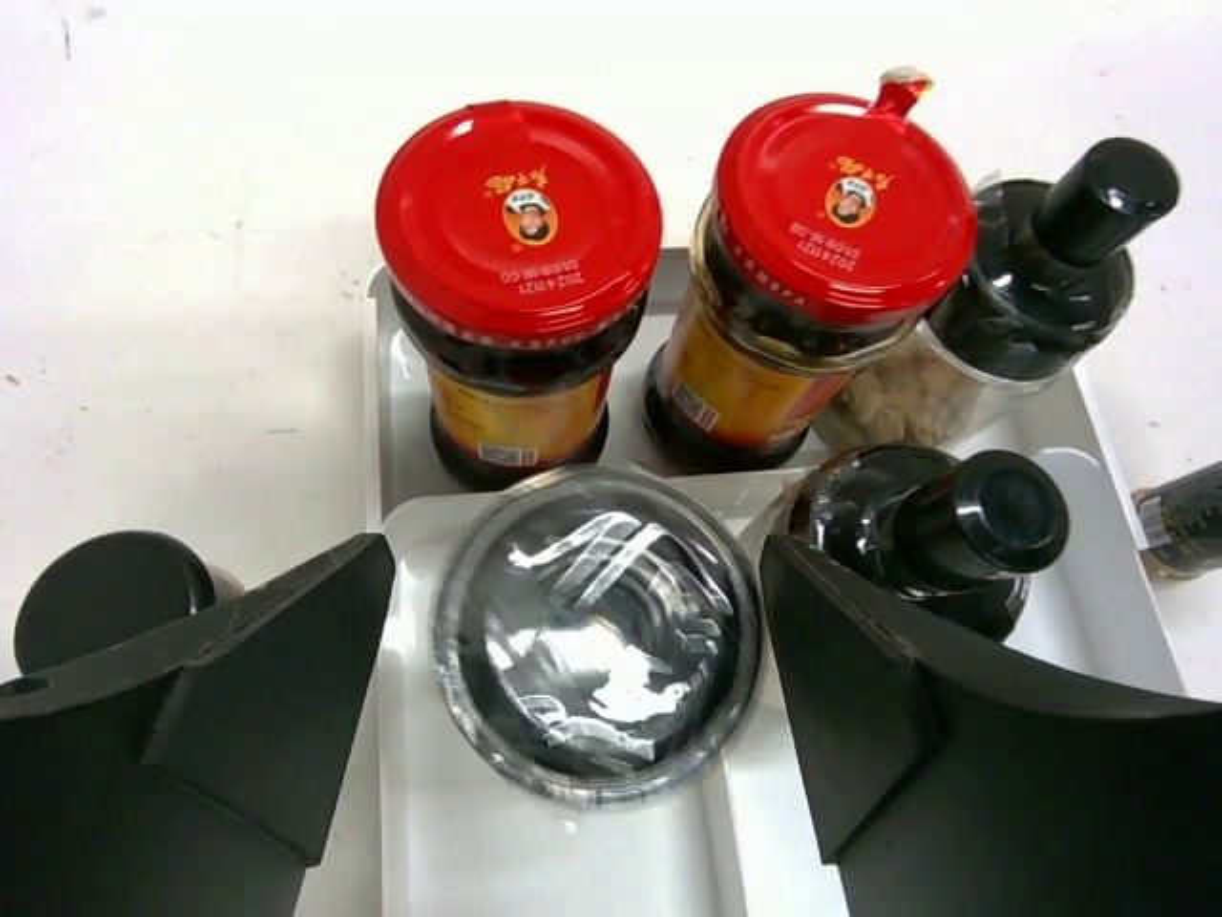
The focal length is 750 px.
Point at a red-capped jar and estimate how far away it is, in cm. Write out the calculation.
Pixel: (520, 214)
Edges: (401, 319), (659, 248)
Apparent span = sqrt((659 - 401)^2 + (319 - 248)^2) = 268 px
Real span ≈ 6.3 cm
Depth = focal length * real span / apparent span = 750 * 6.3 / 268 = 17.6 cm
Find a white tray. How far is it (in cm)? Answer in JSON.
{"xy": [722, 849], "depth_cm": 24.3}
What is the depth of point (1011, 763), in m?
0.06
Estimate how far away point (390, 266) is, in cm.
16.4
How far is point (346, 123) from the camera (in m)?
0.34
